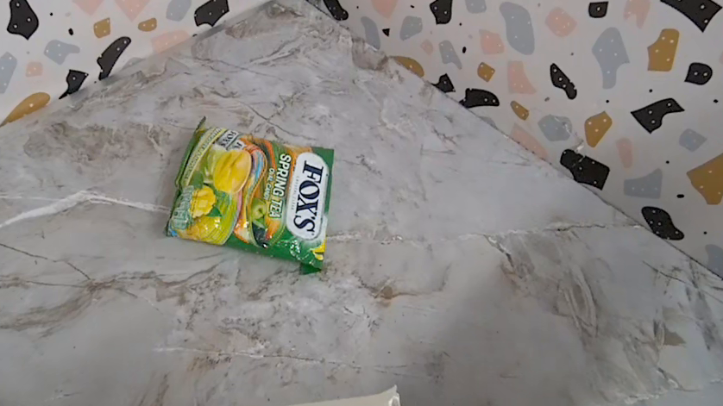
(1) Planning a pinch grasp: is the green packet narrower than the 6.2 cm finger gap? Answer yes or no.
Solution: no
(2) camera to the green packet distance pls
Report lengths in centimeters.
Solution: 52.8 cm
